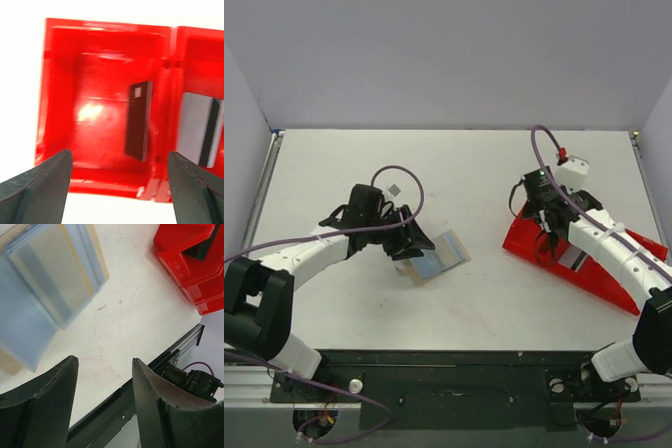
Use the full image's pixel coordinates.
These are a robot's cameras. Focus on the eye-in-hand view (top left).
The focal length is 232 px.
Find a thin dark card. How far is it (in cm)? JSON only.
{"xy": [139, 122], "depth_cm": 25.8}
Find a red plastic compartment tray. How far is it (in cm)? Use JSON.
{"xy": [106, 24], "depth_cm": 21.1}
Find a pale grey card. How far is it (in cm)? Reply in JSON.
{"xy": [198, 129], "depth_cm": 28.9}
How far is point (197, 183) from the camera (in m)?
0.091
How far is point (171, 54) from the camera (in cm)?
21.1
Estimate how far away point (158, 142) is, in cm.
21.6
